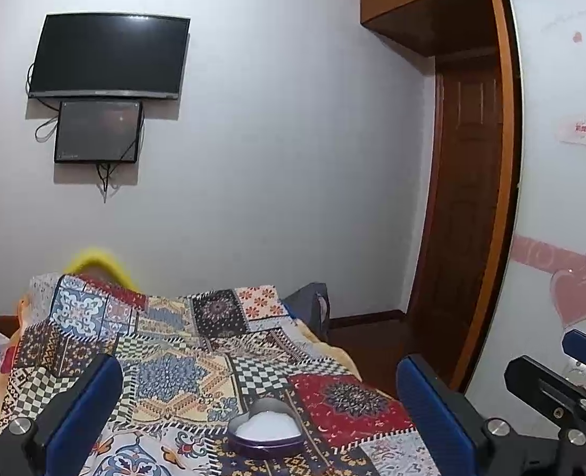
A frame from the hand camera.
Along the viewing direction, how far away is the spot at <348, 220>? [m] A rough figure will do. 2.0 metres.
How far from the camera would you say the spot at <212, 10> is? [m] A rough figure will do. 1.4 metres.
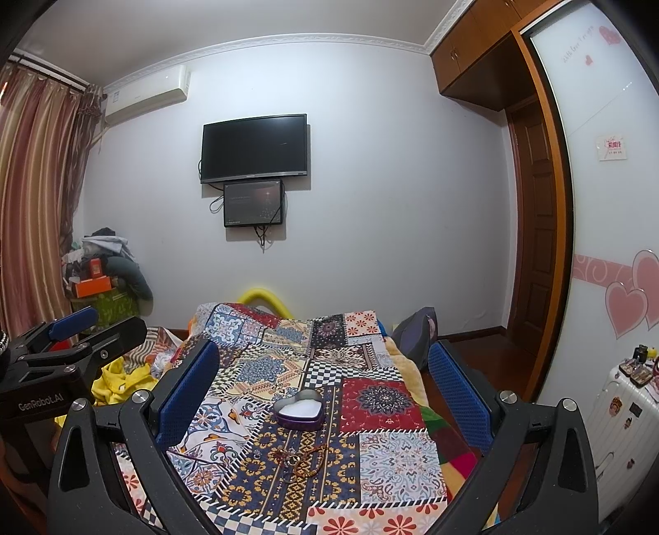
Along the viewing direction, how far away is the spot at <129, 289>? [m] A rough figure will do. 1.5 metres.
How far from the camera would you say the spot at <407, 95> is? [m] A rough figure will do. 1.5 metres.
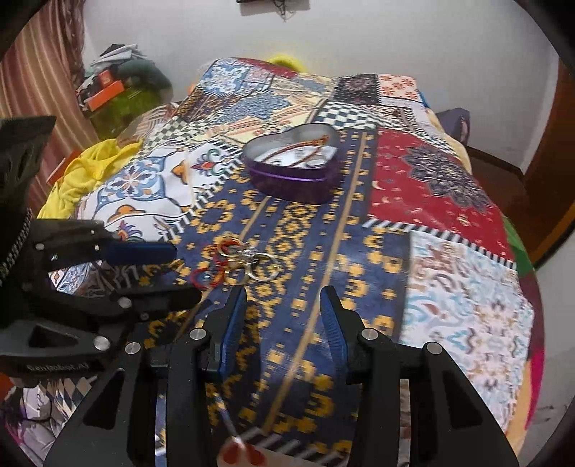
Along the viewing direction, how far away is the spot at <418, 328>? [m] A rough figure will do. 0.1 metres.
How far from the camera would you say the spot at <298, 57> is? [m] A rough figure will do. 1.0 metres.
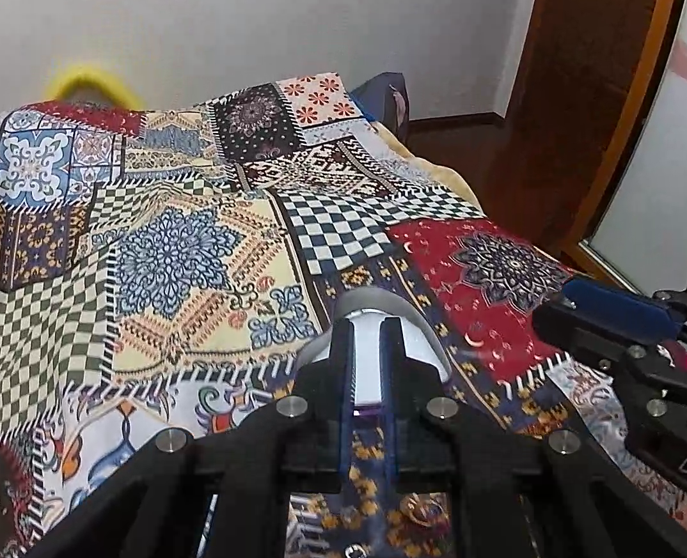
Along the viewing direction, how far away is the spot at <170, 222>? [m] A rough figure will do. 0.4 metres.
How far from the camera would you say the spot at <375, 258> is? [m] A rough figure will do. 0.3 metres.
